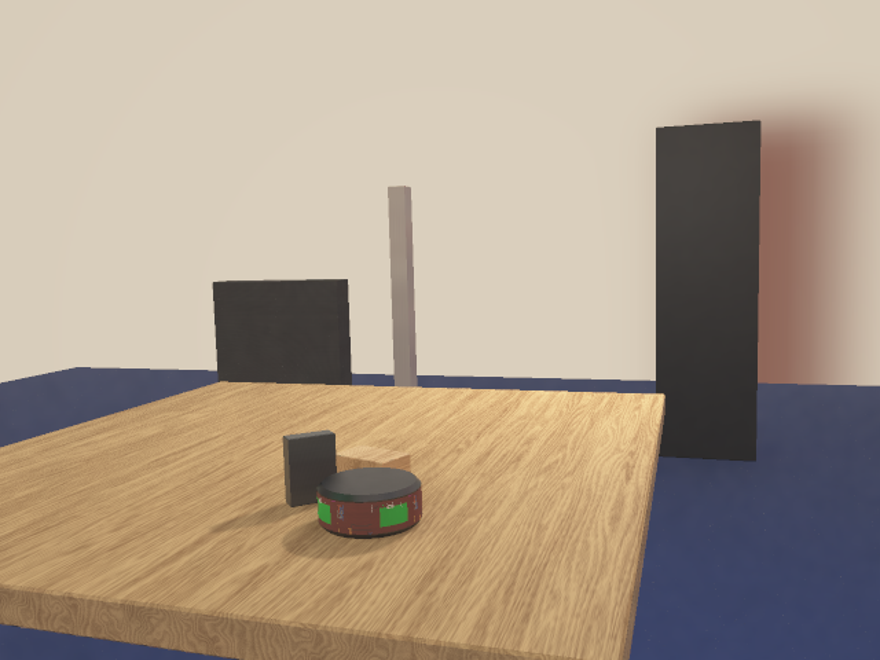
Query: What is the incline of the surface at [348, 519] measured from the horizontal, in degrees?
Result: 90
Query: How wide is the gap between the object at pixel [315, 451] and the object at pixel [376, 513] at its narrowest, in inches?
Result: 1.1
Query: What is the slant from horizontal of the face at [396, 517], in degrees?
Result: 90
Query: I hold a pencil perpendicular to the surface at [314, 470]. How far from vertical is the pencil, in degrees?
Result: 90
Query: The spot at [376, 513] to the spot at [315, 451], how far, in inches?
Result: 4.5
